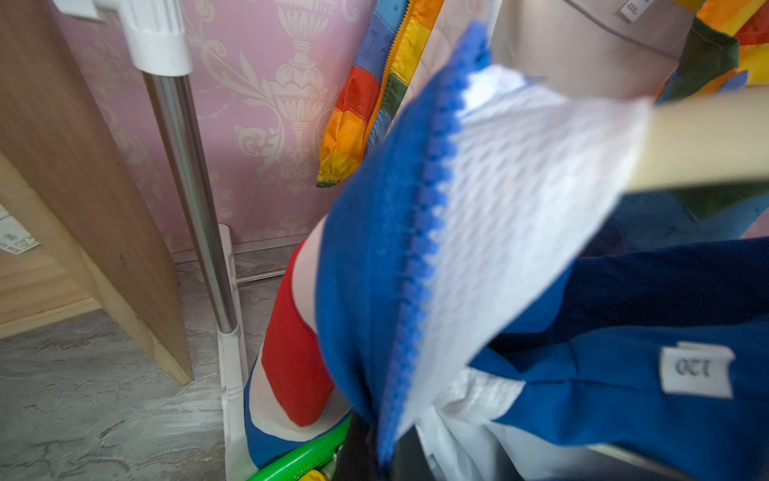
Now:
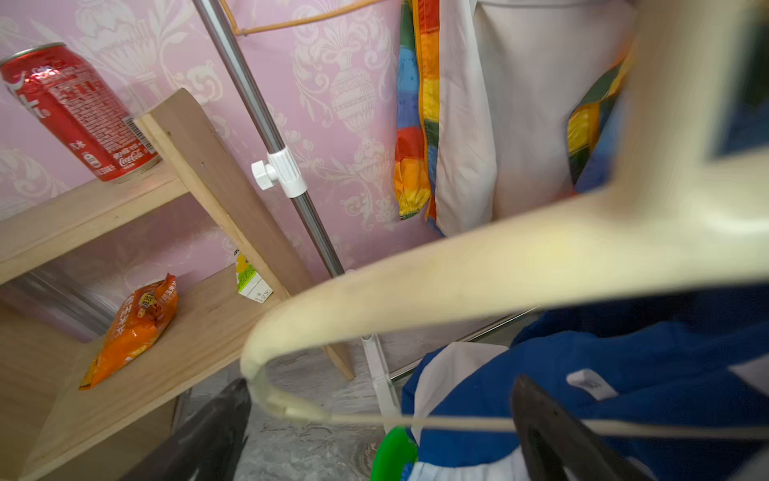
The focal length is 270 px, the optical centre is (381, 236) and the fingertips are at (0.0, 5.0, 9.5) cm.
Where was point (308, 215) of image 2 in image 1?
[176, 122]
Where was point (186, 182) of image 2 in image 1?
out of view
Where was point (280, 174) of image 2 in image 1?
[129, 7]
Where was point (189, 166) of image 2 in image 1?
out of view
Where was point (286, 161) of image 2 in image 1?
out of view
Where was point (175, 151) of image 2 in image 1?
out of view
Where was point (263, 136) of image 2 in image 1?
out of view
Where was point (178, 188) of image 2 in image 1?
out of view
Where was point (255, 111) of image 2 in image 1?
out of view
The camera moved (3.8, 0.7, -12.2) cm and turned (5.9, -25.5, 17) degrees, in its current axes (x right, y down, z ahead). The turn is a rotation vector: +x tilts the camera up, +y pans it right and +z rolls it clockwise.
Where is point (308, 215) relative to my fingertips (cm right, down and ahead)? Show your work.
Match in image 1: (176, 122)
Lens distortion: small
Without the rotation = (176, 122) rotated by (-5.9, 25.5, -17) degrees = (312, 207)
Shift in y = 207 - 215 = -8 px, too small to triangulate
Depth ~ 33.7 cm
Right of the camera ~ -9.2 cm
Down from the camera ~ -2.4 cm
From the fingertips = (right, down, depth) - fingertips = (-9.2, -2.4, 33.7) - (0.0, 5.0, 9.5) = (-9.2, -7.4, 24.2) cm
Between the fingers? no
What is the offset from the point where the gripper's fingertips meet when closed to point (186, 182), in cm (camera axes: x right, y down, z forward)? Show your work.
Match in image 1: out of view, so can't triangulate
Depth ~ 24.7 cm
Right of the camera ~ -17.9 cm
Down from the camera ~ -4.6 cm
From the fingertips = (right, down, depth) - fingertips = (-17.9, -4.6, 24.7) - (0.0, 5.0, 9.5) = (-17.9, -9.6, 15.2) cm
Between the fingers? no
